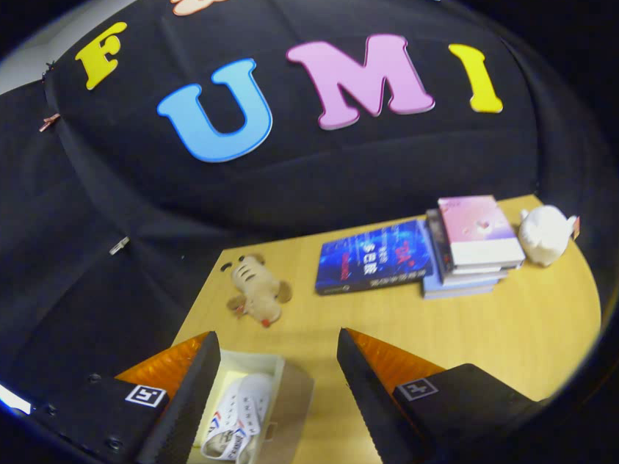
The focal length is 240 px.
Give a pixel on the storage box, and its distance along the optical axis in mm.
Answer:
(295, 407), 271 mm

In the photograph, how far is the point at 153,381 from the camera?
0.225 ft

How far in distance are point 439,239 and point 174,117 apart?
0.85 metres

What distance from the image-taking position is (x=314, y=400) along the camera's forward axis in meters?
0.33

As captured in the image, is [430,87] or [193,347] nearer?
[193,347]

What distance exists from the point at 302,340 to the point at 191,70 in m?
0.89

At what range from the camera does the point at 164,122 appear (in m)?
0.61

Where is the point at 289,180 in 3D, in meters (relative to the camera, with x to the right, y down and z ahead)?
(-0.060, -0.188, 0.745)

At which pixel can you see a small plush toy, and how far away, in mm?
(258, 290), 556 mm

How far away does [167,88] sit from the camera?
53.0cm

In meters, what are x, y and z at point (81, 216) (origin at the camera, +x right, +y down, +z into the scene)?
(-0.918, -0.086, 0.652)

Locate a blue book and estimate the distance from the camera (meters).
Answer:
(375, 257), 0.540 meters

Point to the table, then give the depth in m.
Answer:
(463,334), 0.341 m

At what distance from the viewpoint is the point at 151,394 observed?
5.4cm

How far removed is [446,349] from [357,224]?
0.57m

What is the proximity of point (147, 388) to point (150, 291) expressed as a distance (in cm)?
105.8

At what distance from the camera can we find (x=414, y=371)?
85 millimetres

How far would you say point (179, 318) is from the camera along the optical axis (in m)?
0.94

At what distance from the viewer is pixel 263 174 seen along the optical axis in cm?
73.8

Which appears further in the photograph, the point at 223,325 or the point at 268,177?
the point at 268,177

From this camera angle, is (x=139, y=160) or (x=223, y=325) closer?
(x=223, y=325)
